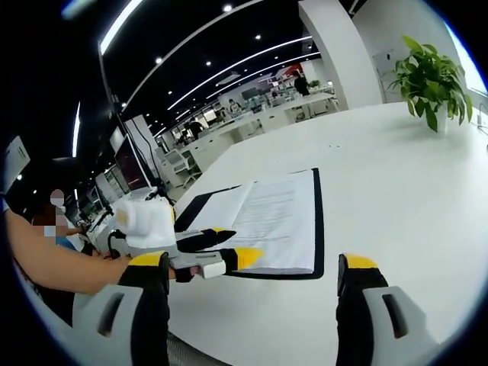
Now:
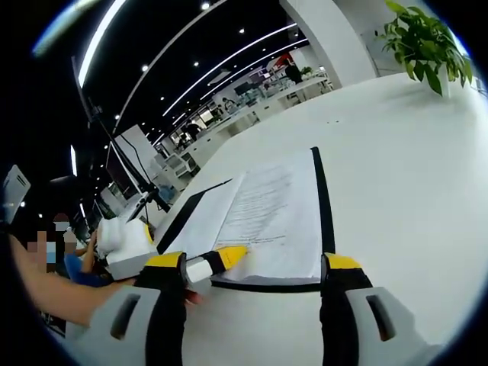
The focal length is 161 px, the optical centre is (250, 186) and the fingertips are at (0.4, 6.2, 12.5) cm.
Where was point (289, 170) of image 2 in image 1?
[293, 186]
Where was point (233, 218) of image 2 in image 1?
[243, 220]
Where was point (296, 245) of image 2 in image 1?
[297, 245]
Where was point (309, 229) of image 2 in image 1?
[307, 234]
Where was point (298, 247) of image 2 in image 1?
[298, 246]
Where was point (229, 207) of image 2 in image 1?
[239, 211]
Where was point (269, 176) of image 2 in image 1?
[275, 189]
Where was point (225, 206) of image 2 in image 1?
[234, 209]
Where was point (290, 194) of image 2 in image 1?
[293, 206]
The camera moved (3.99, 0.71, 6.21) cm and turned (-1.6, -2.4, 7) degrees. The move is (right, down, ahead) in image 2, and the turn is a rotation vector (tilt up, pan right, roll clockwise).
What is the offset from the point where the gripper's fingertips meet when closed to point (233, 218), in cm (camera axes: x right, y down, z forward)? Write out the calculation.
Match in image 1: (243, 220)
Lens distortion: small
Corrected for the turn = (243, 220) rotated by (1.6, 2.4, -7) degrees = (254, 216)
Shift in x = 254 - 233 = 21 px
Pixels from centre = 254 - 250 = 4 px
Depth = (focal length · move right - pixels from centre · move ahead) / shift = (161 · 3.99 - 4 · 6.21) / 21 = (642.39 - 24.84) / 21 = 617.55 / 21 = 29.4 cm
Right of the camera = (x - centre x) · depth / focal length = (233 - 250) · 29.4 / 161 = -3.1 cm
Down from the camera = (y - centre y) · depth / focal length = (218 - 186) · 29.4 / 161 = 5.8 cm
From the fingertips = (right, down, depth) - fingertips = (-3.1, 5.8, 29.4) - (0.4, 6.2, 12.5) = (-3.5, -0.4, 16.9) cm
If I closed now, would that point be between the fingertips? no
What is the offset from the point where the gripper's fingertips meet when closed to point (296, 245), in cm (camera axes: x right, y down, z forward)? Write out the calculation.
Match in image 1: (297, 245)
Lens distortion: small
Corrected for the turn = (297, 245) rotated by (1.6, 2.4, -7) degrees = (311, 234)
Shift in x = 311 - 296 = 15 px
Pixels from centre = 311 - 250 = 61 px
Depth = (focal length · move right - pixels from centre · move ahead) / shift = (161 · 3.99 - 61 · 6.21) / 15 = (642.39 - 378.81) / 15 = 263.58 / 15 = 17.6 cm
Right of the camera ≈ 5.4 cm
Down from the camera ≈ 7.0 cm
From the fingertips = (right, down, depth) - fingertips = (5.4, 7.0, 17.6) - (0.4, 6.2, 12.5) = (5.0, 0.8, 5.1) cm
If I closed now, would that point be between the fingertips? no
